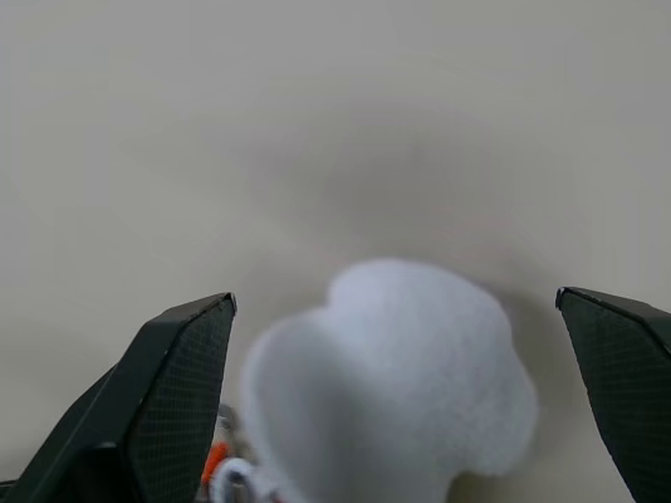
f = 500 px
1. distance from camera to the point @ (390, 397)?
4.4 inches
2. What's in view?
A soft-looking white object, part of a small orange, white and metallic item, and two dark gripper fingers over a pale surface.
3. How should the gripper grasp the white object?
Close the fingers gently around its sides, since it looks soft and could be squashed.
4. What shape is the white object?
Rounded and lobed
